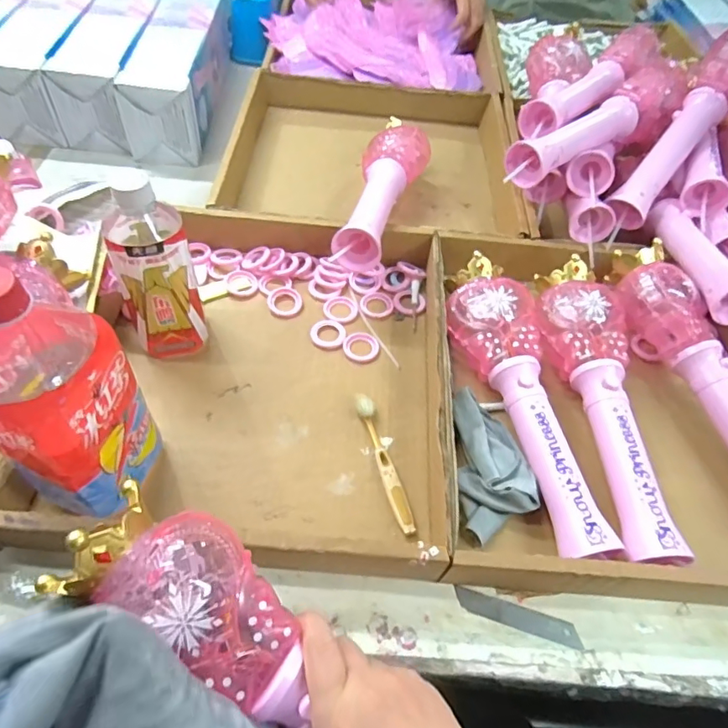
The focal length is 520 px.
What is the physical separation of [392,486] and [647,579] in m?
0.20

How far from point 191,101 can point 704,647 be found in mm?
801

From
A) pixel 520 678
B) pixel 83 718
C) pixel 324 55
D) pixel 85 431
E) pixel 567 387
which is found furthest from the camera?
pixel 324 55

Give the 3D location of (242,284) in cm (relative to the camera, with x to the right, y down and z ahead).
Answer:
(-13.7, -9.0, 58.4)

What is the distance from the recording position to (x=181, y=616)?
0.847 feet

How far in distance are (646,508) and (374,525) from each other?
22.0 cm

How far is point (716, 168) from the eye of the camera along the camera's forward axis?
0.59 meters

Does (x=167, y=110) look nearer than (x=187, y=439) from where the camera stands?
No

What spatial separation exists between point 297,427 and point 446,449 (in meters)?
0.14

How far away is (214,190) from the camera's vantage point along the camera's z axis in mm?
619

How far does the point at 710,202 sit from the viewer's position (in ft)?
1.95

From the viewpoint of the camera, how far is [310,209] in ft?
2.20

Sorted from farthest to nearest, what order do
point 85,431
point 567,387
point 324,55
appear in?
point 324,55
point 567,387
point 85,431

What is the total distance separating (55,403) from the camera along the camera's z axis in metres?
0.31

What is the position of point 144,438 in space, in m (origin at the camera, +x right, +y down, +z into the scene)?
(-0.177, 0.060, 0.416)

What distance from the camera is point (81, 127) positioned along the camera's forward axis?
702 millimetres

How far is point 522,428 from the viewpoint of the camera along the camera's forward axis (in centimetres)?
46.7

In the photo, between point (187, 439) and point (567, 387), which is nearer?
point (187, 439)

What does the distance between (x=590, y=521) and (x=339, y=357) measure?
0.903ft

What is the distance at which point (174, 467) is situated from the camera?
1.491ft

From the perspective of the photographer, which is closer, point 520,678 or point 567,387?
point 520,678

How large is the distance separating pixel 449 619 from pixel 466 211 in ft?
1.67

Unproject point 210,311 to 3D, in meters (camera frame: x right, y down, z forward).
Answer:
(-0.167, -0.057, 0.563)
